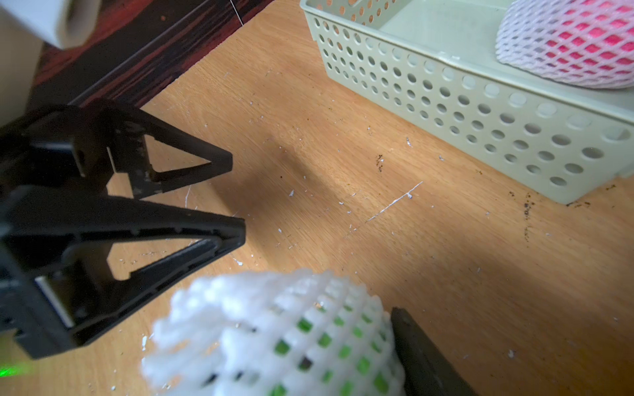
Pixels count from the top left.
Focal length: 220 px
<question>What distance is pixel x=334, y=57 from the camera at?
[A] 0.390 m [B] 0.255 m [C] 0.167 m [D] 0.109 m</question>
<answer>B</answer>
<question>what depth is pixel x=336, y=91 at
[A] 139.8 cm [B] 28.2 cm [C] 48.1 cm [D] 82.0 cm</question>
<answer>B</answer>
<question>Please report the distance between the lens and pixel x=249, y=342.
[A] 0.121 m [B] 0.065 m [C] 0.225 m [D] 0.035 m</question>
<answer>B</answer>
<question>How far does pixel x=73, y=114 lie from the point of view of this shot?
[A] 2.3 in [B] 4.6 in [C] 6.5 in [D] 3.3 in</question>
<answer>B</answer>
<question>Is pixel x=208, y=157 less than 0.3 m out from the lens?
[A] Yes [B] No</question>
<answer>A</answer>
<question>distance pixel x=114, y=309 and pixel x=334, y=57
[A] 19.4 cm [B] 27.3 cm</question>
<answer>B</answer>
